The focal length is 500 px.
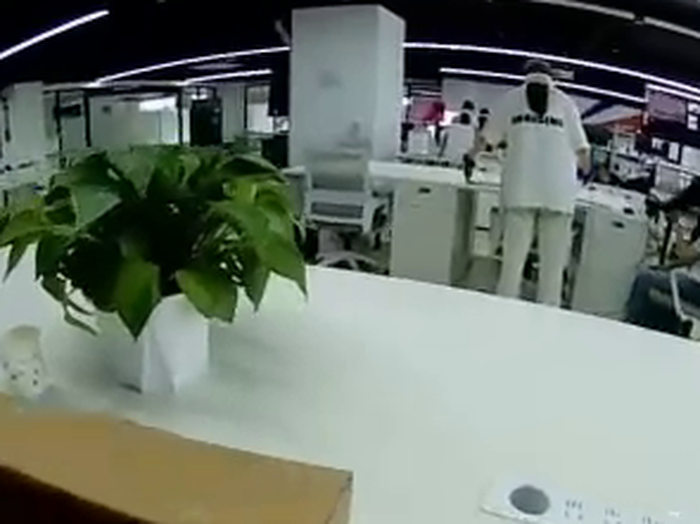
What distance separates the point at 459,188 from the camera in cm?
306.8

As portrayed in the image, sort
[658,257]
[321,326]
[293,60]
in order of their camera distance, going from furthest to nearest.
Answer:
1. [293,60]
2. [658,257]
3. [321,326]

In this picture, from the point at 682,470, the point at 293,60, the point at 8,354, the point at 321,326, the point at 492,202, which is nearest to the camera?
the point at 682,470

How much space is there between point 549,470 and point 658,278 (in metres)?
2.588

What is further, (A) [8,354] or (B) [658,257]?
(B) [658,257]

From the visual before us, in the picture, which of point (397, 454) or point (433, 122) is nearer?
point (397, 454)

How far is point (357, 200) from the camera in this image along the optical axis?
3286mm

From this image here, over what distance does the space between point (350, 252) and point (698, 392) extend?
9.823 ft

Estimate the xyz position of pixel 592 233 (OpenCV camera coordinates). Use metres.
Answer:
(1.469, -0.236, 2.828)

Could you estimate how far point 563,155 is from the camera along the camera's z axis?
2.444 m

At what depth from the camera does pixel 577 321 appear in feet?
2.876

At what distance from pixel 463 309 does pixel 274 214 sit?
1.504ft

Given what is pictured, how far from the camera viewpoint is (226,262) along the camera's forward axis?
1.821 ft

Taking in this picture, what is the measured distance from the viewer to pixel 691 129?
2658 mm

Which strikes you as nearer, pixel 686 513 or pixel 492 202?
pixel 686 513

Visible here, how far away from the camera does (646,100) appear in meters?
2.739

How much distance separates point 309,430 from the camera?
0.513m

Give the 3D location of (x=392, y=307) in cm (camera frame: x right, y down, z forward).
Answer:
(7.6, 7.9, 88.4)

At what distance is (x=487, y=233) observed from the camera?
354.2cm

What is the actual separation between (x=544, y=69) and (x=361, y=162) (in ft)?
4.449

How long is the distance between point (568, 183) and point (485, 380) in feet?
7.150

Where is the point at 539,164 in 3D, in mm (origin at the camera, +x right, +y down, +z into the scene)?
(982, -546, 2478)

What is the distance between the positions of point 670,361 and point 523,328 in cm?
27.7
